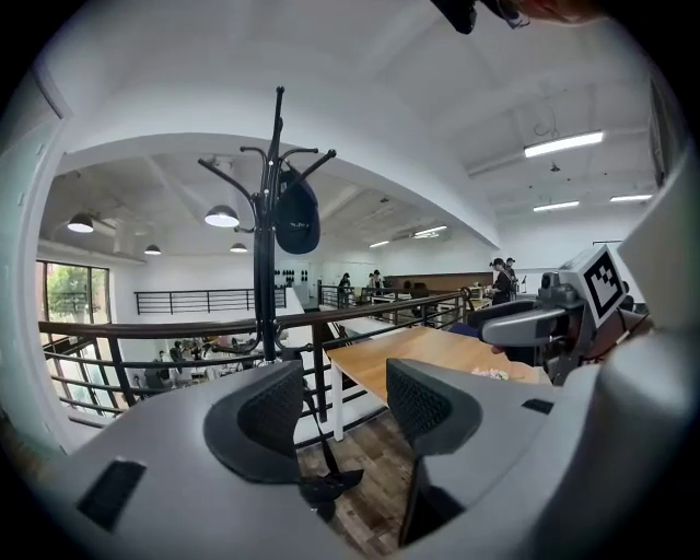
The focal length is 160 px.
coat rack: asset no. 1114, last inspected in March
Query: What's the camera depth reading for the baseball cap seen at column 295, row 217?
Result: Roughly 0.48 meters from the viewpoint.
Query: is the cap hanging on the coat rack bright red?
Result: No, the cap on the rack is dark, close to black or navy.
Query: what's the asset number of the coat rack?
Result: 1114
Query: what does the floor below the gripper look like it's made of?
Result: It looks like wood planks or a wood-look laminate.
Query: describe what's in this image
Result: A fisheye view past two dark textured gripper fingers shows a coat rack with a dark cap, a wooden-topped table, railings and a bright white two-level workspace with several people in the background.
